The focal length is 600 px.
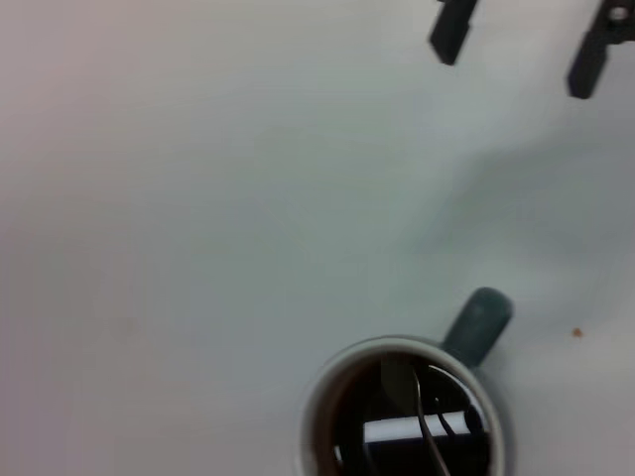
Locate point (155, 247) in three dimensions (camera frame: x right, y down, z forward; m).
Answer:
(-0.097, 0.004, 0.376)

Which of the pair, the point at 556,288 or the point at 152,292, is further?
the point at 152,292

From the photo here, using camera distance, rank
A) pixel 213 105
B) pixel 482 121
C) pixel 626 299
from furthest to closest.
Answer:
pixel 213 105
pixel 482 121
pixel 626 299

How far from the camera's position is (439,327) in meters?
0.319

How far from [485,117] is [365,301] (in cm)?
12.4

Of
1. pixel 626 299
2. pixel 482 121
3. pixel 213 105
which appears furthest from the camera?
pixel 213 105

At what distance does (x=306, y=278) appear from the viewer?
34.5 centimetres

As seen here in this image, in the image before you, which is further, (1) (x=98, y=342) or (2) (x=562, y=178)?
(1) (x=98, y=342)

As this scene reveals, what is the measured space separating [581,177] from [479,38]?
10.2 cm

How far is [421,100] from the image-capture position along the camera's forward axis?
355 millimetres

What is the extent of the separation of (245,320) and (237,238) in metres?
0.050

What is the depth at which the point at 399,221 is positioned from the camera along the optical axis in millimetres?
339

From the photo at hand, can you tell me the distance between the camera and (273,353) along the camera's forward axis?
1.112ft

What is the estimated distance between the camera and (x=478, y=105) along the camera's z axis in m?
0.345

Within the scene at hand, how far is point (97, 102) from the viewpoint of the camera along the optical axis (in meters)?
0.415

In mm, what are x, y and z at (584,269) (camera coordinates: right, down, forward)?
(138, 14, 308)

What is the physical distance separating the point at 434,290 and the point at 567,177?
3.61 inches

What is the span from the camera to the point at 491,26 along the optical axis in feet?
1.166

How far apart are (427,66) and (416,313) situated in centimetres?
14.7

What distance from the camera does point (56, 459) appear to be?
0.357 meters

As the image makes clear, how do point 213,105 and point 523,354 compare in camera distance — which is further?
point 213,105

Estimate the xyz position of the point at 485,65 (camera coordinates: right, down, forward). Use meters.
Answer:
(0.100, -0.101, 0.350)

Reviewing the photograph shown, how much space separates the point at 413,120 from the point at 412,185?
0.040 metres
